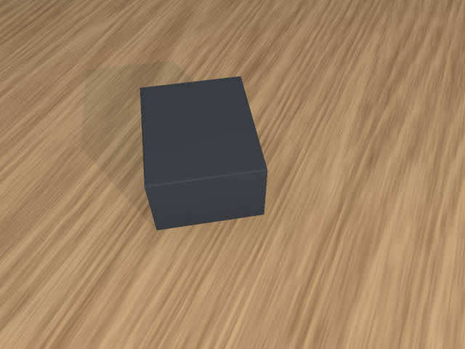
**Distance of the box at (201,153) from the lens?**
Somewhere near 24.8 centimetres.

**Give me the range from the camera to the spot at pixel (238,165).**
Close to 24.2 centimetres.

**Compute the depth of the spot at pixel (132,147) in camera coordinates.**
About 31.5 centimetres from the camera.

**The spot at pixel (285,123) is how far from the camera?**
About 32.9 centimetres.

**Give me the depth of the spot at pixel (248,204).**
Approximately 26.3 centimetres.

